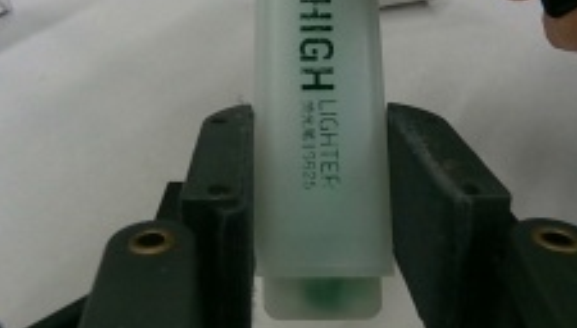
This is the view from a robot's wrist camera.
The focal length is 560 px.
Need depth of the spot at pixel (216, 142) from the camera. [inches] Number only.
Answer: 3.4
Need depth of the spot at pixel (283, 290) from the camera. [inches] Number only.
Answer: 3.5
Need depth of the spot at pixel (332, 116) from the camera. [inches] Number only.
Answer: 3.5
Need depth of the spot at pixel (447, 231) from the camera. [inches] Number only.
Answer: 2.9
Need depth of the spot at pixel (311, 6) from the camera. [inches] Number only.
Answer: 3.5
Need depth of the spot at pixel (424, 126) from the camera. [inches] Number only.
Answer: 3.5
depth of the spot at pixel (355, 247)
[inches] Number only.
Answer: 3.4
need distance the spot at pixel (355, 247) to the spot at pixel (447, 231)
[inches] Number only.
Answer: 0.6
